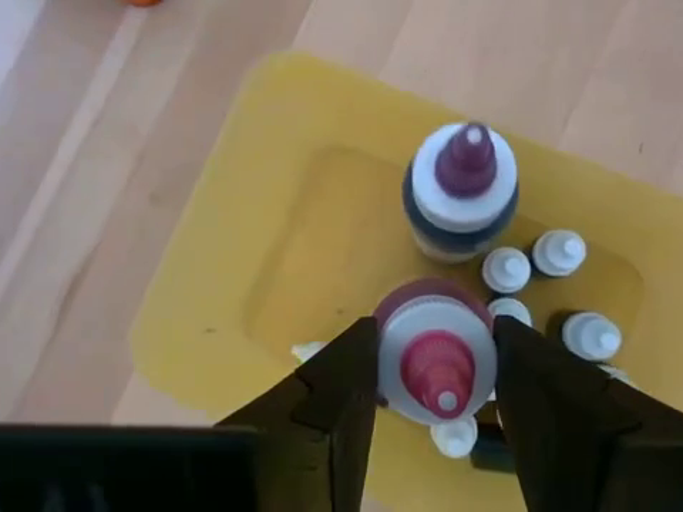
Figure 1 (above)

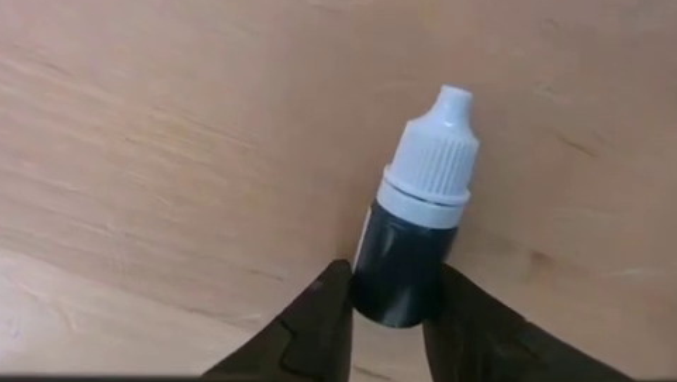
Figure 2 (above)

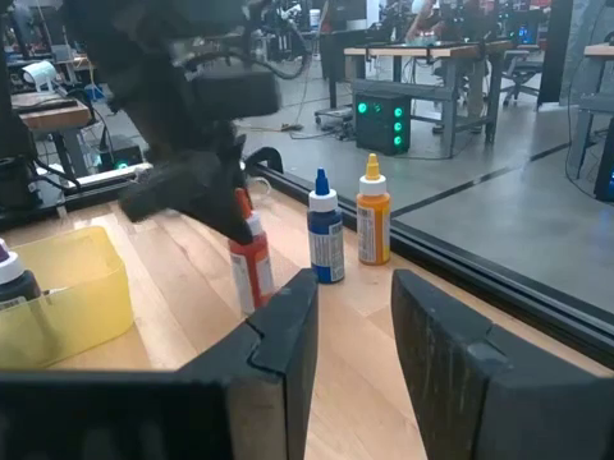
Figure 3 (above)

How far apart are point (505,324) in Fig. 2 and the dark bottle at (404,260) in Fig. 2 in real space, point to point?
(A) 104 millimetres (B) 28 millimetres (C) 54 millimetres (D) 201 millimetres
B

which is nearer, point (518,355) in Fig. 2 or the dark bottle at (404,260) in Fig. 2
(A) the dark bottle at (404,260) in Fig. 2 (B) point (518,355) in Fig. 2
B

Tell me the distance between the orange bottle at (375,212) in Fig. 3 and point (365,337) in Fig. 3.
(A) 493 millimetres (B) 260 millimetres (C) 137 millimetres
C

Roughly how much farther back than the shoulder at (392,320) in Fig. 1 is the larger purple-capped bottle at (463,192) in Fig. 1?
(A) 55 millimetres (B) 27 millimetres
B

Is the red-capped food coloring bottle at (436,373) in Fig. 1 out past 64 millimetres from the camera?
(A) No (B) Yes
B

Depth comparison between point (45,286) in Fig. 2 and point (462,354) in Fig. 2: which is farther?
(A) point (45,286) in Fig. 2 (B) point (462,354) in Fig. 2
A

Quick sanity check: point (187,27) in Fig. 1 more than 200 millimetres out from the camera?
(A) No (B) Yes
B

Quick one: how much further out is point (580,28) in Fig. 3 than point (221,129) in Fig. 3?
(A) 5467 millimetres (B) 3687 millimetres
B

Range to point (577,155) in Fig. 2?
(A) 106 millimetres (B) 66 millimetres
A

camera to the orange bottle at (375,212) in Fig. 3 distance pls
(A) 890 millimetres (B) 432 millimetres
B

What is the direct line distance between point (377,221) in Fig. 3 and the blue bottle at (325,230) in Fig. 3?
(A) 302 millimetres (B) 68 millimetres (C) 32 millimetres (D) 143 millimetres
B

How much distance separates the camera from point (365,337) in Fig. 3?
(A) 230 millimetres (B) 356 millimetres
B

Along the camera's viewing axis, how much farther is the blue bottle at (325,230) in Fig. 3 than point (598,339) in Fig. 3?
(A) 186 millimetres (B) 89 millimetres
B

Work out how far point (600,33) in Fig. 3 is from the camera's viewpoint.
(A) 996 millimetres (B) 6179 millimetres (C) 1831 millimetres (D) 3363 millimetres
D

